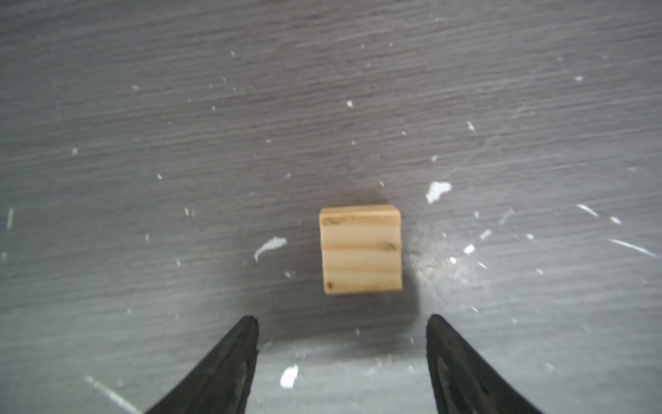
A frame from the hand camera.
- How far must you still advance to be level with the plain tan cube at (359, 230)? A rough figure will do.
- 0.01 m
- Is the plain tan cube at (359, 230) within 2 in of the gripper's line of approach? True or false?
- true
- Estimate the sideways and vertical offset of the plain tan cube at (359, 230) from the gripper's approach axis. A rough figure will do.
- right by 0.01 m, up by 0.04 m
